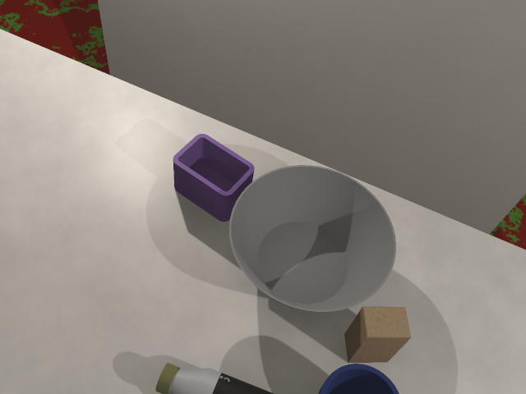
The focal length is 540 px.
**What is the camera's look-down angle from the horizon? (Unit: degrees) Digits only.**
55

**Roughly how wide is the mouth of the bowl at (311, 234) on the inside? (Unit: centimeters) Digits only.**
18.7

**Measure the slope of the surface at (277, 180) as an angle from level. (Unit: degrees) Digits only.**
66

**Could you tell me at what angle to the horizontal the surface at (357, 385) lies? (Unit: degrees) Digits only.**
81

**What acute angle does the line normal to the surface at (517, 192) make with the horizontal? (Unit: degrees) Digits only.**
0

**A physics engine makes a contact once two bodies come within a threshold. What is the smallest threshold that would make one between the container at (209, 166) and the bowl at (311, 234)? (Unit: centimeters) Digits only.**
1.9

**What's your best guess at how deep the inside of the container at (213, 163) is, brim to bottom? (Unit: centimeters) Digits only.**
5.4

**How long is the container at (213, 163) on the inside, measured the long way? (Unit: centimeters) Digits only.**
7.9

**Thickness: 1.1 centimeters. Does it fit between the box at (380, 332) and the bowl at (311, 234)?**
no

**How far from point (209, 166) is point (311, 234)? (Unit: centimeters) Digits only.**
16.9

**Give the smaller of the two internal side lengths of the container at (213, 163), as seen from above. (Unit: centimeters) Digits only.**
5.0

